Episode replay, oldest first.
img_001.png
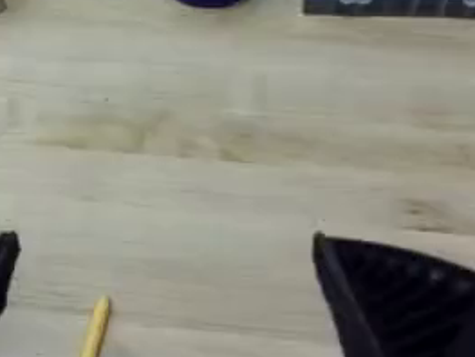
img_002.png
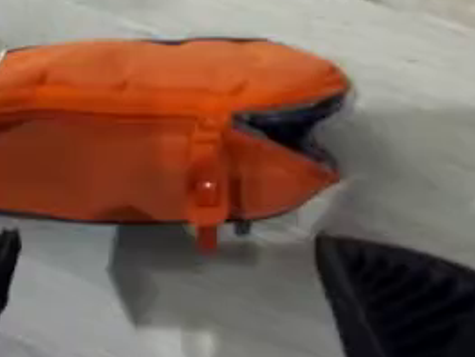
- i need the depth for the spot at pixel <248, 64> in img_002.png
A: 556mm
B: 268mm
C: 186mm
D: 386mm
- B
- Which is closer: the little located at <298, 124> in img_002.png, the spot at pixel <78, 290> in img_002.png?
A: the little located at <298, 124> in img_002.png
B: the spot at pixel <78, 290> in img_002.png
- A
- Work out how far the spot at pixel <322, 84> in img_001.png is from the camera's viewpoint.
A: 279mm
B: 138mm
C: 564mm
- C
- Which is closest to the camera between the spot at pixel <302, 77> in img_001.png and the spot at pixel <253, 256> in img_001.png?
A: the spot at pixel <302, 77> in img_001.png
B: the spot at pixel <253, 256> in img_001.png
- B
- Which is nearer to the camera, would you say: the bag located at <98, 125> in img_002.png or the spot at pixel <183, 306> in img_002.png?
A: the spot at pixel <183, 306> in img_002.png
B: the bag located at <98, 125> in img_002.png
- B
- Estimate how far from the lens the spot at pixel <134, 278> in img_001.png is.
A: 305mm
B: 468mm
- B
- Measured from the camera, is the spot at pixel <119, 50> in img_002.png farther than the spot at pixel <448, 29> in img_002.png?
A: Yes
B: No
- B
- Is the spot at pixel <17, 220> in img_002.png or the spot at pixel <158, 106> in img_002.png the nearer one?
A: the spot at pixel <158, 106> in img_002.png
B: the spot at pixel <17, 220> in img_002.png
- A
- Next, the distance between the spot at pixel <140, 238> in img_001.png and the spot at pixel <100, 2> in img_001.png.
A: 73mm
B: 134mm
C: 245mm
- C
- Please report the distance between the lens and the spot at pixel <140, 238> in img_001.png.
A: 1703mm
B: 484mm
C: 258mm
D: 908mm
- B
